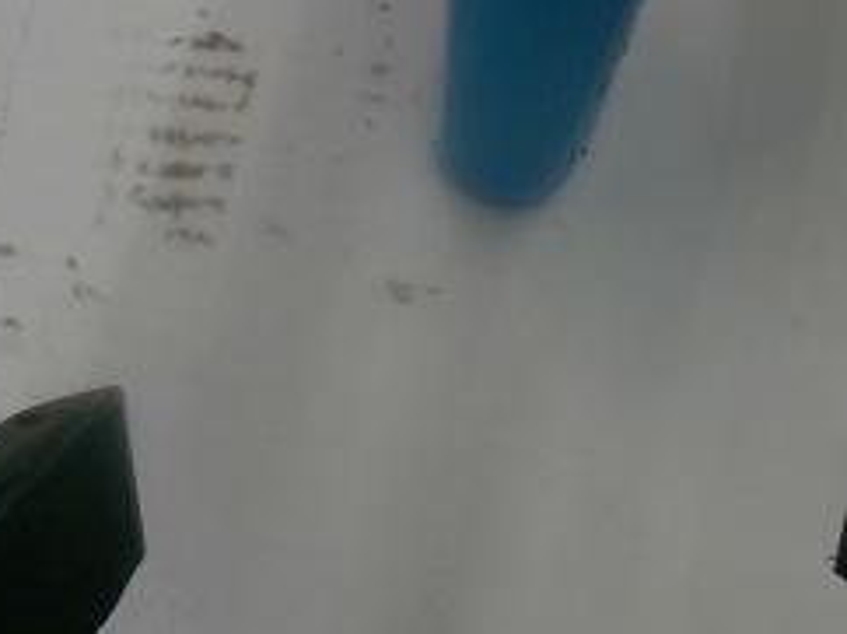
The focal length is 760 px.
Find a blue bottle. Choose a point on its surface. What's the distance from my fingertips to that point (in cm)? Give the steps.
Where the fingertips would meet: at (478, 443), depth ≈ 11.4 cm
Blue bottle: at (540, 22), depth ≈ 15.9 cm
Ahead = object depth - fingertip depth = 15.9 - 11.4 = 4.5 cm
Right of the fingertips ≈ 1.7 cm
Down from the fingertips ≈ -8.5 cm
Total distance = sqrt(ahead^2 + right^2 + down^2) = sqrt(4.5^2 + 1.7^2 + (-8.5)^2) = 9.8 cm
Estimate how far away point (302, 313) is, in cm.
23.5
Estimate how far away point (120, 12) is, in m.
0.249
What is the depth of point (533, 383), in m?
0.233
